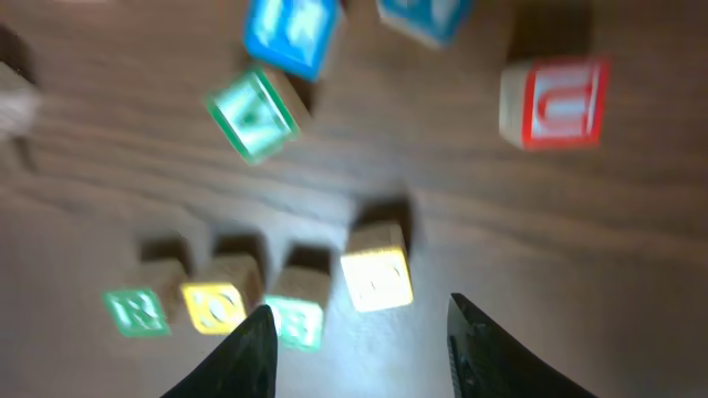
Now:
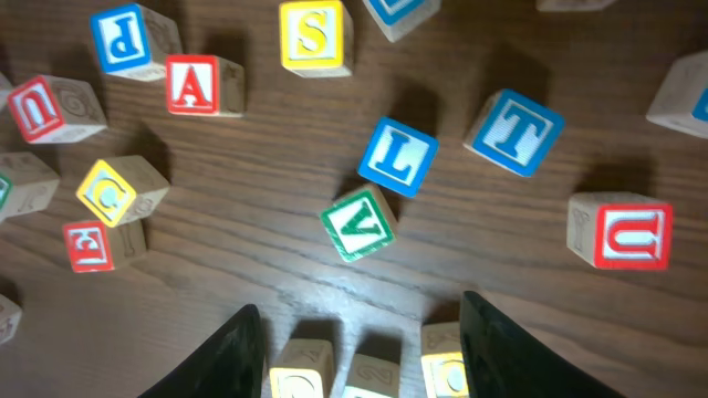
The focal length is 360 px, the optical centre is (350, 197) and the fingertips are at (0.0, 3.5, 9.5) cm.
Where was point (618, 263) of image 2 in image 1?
[547, 142]
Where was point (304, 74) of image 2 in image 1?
out of view
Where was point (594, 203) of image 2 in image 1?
[525, 73]
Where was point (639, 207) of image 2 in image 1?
[572, 70]
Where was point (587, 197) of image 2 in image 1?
[520, 67]
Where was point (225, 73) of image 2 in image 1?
out of view
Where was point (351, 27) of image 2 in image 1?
out of view
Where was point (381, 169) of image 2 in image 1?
[273, 45]
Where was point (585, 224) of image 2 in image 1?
[516, 101]
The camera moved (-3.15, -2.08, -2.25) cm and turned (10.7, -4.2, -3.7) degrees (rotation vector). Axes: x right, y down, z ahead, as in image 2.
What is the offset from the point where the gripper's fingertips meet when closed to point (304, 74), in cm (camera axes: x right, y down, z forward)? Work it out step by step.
Same point in image 1: out of view, so can't triangulate
Estimated depth ≈ 18.8 cm
Right of the camera = (x − centre x) × depth / focal length = (304 − 350) × 18.8 / 360 = -2.4 cm
Down from the camera = (y − centre y) × depth / focal length = (74 − 197) × 18.8 / 360 = -6.4 cm
Offset = (right, down, depth) − fingertips = (-2.4, -6.4, 18.8) − (0.0, 3.5, 9.5) = (-2.4, -9.9, 9.3) cm
If I closed now, would that point be between the fingertips? no
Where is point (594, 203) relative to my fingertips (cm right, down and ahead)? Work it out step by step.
Same point in image 1: (525, 73)
Lens distortion: small
Corrected for the turn = (525, 73) rotated by (-10.7, 4.2, 3.7) degrees = (556, 153)
Parallax in y = 153 − 203 = -50 px
Pixels from centre = 153 − 197 = -44 px
Depth = (focal length × move down − pixels from centre × move ahead) / parallax = (360 × (-2.08) − (-44) × (-2.25)) / (-50) = (-748.8 − 99) / (-50) = -847.8 / (-50) = 17.0 cm
Right of the camera ≈ 11.7 cm
Down from the camera ≈ 0.3 cm
Offset = (right, down, depth) − fingertips = (11.7, 0.3, 17.0) − (0.0, 3.5, 9.5) = (11.7, -3.2, 7.5) cm
If I closed now, would that point be between the fingertips? no
